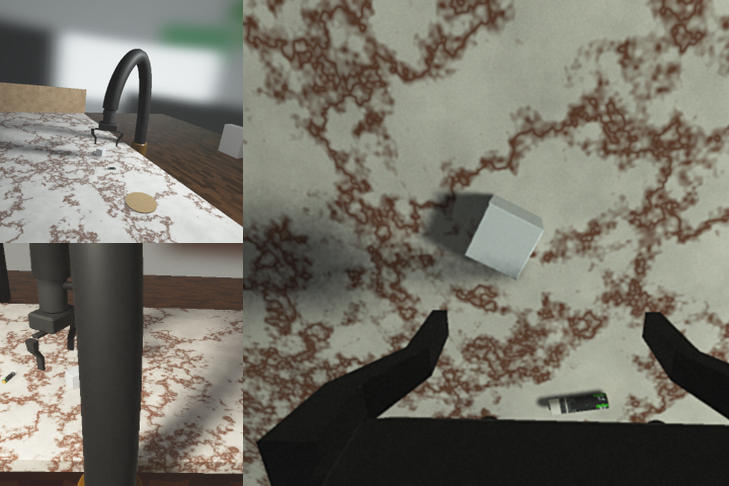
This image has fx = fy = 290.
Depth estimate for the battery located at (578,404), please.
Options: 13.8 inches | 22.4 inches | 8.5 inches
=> 8.5 inches
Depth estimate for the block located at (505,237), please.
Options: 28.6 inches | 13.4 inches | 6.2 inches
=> 6.2 inches
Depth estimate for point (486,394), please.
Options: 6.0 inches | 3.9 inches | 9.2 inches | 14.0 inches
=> 9.2 inches
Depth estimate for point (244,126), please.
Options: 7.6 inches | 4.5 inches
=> 7.6 inches
